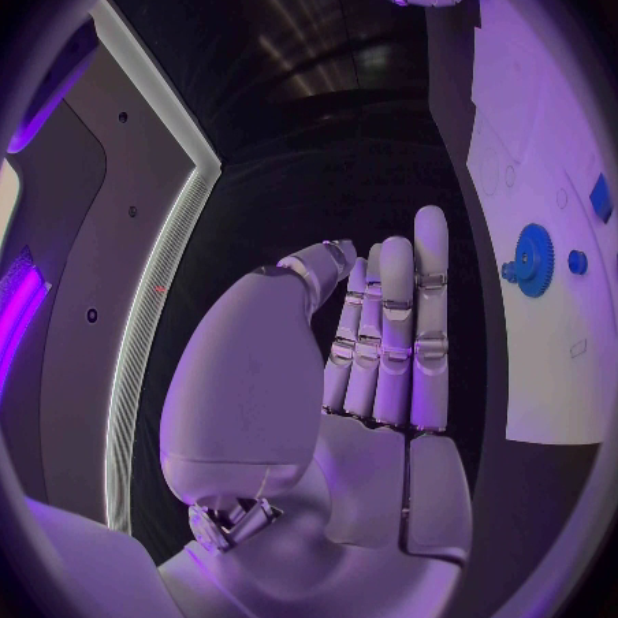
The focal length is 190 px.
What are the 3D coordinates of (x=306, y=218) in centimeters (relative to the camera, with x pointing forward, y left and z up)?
(77.4, 0.8, 31.7)

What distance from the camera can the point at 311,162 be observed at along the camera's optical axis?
2.892 ft

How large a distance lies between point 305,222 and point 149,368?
1.31 metres

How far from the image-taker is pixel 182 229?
4.118ft

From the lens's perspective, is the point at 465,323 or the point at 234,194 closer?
the point at 465,323

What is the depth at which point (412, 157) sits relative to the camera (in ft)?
2.10

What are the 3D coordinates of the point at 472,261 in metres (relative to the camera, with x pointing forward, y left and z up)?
(0.457, -0.528, 0.120)

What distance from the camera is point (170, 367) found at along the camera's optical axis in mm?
912

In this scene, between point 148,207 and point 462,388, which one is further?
point 148,207

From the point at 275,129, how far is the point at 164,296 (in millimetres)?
1302

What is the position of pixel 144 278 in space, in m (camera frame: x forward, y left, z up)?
(1.040, 1.211, 0.178)

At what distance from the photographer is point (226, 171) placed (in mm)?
1310

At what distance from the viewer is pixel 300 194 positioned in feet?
2.75

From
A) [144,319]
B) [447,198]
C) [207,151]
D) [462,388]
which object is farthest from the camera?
[207,151]

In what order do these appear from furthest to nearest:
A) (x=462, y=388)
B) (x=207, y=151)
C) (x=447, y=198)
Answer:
(x=207, y=151) > (x=447, y=198) > (x=462, y=388)

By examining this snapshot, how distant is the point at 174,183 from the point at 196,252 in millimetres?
711

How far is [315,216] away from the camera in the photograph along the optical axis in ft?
2.49

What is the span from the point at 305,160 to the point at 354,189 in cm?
37.7

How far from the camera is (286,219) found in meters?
0.82

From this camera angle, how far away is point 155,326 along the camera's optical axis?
107.5cm

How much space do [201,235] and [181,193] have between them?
0.55m

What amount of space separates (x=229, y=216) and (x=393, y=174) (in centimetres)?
94.9

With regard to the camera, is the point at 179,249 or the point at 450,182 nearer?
the point at 450,182
